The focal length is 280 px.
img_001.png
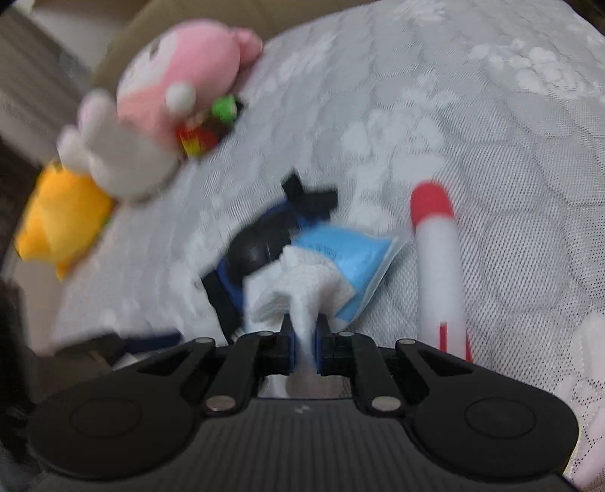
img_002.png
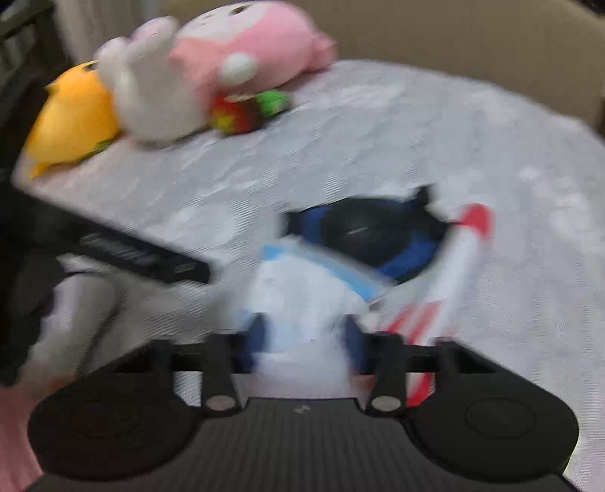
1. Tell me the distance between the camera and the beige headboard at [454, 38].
43.2 centimetres.
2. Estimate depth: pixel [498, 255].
21.1 centimetres.
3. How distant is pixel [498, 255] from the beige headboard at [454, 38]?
57.7 centimetres.
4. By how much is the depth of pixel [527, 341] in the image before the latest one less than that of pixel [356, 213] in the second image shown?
10.0 centimetres.
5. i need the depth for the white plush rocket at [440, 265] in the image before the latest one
14.8 centimetres.
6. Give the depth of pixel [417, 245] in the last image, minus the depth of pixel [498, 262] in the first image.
5.7 centimetres.
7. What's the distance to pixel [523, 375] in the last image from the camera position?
14.8 centimetres.
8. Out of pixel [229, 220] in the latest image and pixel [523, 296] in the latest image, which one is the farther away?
Pixel [229, 220] in the latest image.
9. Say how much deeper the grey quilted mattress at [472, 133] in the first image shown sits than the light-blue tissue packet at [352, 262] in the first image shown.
3.7 centimetres.
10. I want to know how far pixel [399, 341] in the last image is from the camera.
9.2 centimetres.
